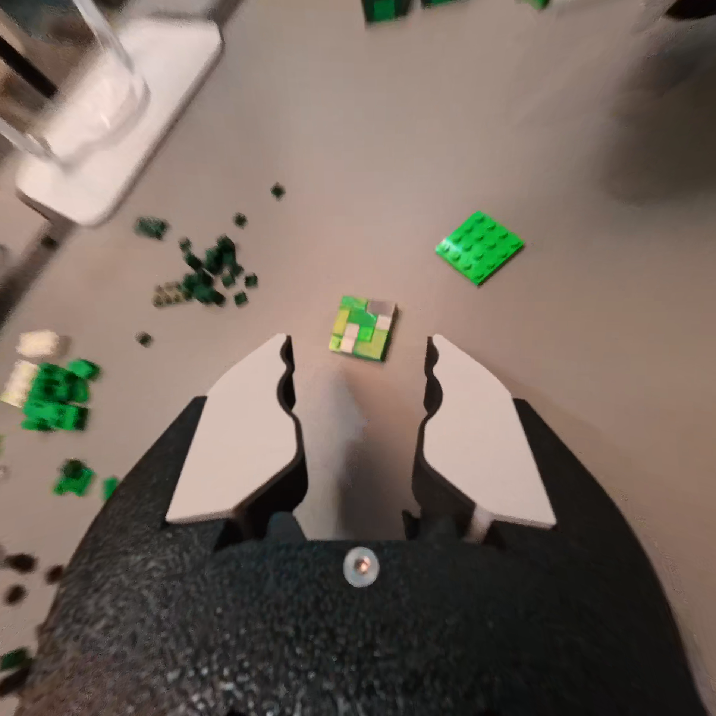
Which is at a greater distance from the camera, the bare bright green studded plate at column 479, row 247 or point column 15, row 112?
point column 15, row 112
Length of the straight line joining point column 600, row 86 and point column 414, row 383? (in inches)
7.8
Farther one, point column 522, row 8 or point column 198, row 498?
point column 522, row 8
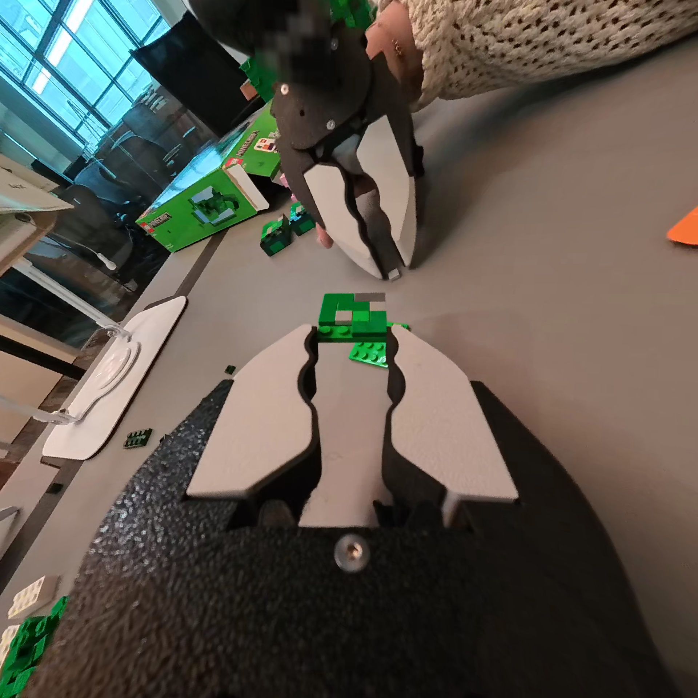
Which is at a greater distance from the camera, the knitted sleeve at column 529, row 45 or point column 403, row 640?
knitted sleeve at column 529, row 45
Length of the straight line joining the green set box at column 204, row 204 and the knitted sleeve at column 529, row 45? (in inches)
17.2
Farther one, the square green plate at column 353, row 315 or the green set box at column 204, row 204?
green set box
